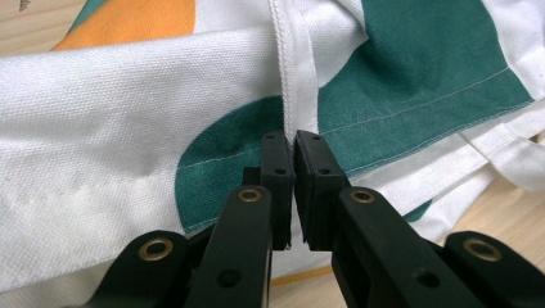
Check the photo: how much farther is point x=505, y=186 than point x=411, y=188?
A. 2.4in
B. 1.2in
B.
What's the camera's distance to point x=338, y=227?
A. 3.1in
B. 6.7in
A.
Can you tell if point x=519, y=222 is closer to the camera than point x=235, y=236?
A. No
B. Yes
A.
